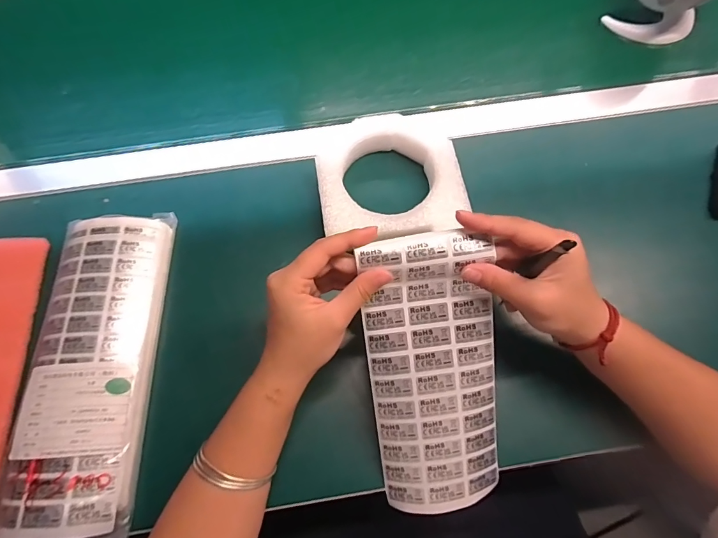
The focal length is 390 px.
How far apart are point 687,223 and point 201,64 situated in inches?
42.74

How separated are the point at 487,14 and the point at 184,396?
70.7cm

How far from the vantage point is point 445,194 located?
39.5cm

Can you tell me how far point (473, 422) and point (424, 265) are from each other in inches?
5.58

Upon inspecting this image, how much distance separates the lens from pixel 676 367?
30.0 cm

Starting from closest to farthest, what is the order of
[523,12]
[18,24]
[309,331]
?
1. [309,331]
2. [523,12]
3. [18,24]

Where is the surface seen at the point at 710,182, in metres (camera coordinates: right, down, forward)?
(0.389, -0.096, 0.441)

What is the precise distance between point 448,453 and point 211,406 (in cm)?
23.3

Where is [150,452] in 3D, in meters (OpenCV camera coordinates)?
(-0.186, 0.163, 0.345)

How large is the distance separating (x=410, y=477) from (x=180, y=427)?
0.217 metres

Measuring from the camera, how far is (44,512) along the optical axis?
297 mm

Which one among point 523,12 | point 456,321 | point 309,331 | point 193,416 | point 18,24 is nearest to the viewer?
point 309,331

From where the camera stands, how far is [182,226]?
42.1 centimetres

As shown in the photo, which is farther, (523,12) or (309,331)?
(523,12)

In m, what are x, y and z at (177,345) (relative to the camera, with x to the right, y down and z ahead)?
(-0.181, 0.076, 0.387)

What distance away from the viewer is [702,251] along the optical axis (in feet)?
1.380

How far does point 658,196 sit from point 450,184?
0.245 meters

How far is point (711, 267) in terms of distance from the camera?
0.414 meters

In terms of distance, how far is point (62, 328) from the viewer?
0.353 m

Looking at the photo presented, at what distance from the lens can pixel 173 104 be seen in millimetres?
1057

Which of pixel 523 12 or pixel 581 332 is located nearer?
pixel 581 332

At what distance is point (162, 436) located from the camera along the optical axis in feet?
1.165
